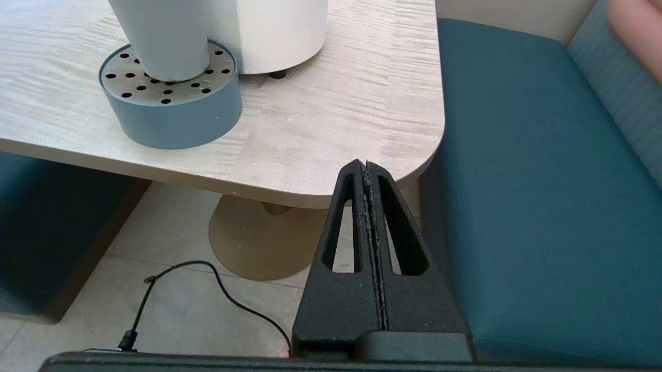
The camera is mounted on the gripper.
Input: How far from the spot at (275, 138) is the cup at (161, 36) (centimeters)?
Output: about 12.7 centimeters
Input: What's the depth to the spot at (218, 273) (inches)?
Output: about 39.0 inches
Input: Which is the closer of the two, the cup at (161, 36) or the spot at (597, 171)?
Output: the cup at (161, 36)
